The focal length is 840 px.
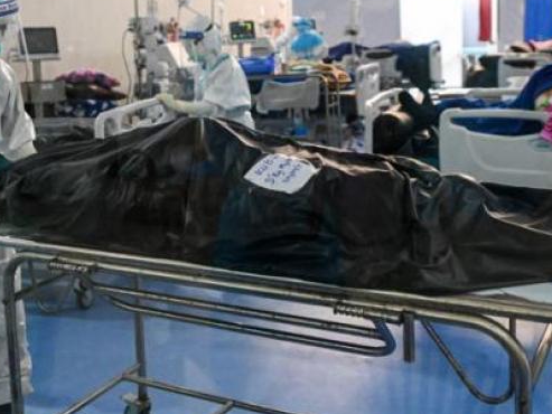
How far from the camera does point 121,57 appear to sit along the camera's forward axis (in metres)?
7.78

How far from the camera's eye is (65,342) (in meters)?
3.66

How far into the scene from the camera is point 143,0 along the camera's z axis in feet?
25.6

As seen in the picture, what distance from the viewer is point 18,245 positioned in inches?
75.9

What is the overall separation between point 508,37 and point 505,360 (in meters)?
7.76

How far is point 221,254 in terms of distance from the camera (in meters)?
1.73

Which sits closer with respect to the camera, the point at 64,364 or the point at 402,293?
the point at 402,293

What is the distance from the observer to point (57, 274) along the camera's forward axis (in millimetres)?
2256

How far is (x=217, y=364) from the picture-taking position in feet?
11.2

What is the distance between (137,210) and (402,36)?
32.7ft

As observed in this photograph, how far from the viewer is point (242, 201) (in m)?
1.72

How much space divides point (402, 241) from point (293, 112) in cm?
509

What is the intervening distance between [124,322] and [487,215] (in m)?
2.59

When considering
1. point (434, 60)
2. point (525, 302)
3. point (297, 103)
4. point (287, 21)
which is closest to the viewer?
point (525, 302)

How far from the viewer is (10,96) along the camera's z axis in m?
2.67

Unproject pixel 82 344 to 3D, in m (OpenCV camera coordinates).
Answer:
(-0.85, 0.60, 3.64)

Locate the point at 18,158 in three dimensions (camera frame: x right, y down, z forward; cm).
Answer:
(-84, -16, 272)

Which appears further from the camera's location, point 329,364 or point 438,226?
point 329,364

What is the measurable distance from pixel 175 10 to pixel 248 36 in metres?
1.40

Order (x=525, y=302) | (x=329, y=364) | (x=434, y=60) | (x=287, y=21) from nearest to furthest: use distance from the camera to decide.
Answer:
1. (x=525, y=302)
2. (x=329, y=364)
3. (x=434, y=60)
4. (x=287, y=21)

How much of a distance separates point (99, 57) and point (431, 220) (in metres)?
6.27

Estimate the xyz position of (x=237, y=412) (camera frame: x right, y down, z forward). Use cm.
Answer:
(-14, 74, 301)

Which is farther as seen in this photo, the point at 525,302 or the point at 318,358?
the point at 318,358
